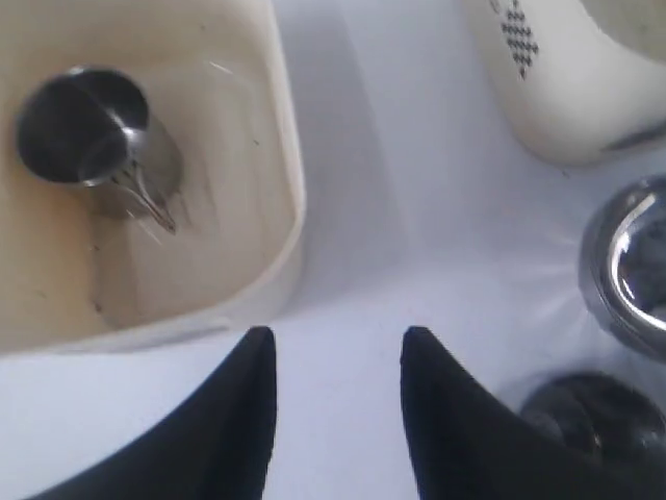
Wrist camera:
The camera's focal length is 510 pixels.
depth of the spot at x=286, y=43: 43 cm
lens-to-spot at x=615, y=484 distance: 6 cm
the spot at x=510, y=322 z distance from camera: 36 cm
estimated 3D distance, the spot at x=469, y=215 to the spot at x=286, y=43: 21 cm
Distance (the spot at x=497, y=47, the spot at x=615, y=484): 36 cm
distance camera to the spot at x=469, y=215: 38 cm
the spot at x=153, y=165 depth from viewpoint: 35 cm
